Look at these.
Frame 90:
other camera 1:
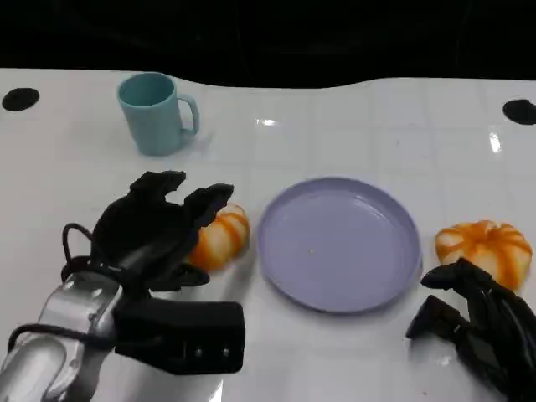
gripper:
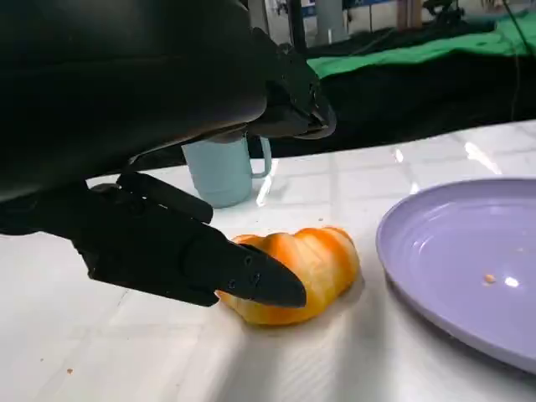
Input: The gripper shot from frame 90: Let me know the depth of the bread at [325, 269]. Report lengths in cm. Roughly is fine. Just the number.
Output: 21
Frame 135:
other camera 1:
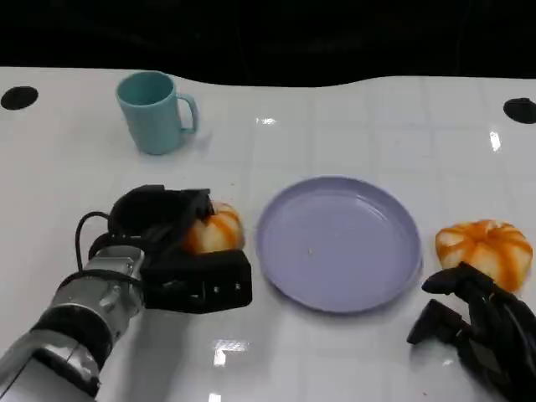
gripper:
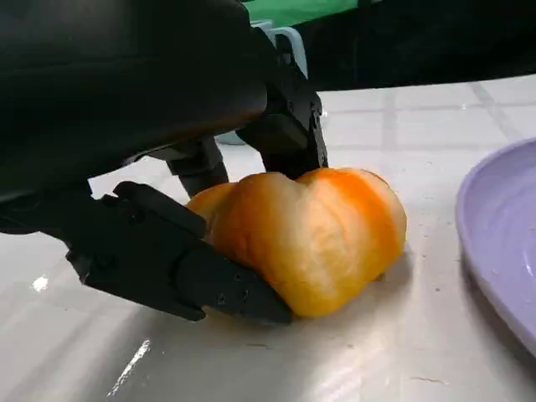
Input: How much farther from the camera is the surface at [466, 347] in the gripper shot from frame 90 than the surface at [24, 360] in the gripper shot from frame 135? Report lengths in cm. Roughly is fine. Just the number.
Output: 4
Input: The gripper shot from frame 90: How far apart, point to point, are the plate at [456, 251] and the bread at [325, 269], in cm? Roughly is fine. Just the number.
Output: 11
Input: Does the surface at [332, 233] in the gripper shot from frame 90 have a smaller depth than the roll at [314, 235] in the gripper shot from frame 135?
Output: no
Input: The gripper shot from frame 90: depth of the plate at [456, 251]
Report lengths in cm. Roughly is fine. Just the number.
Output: 24
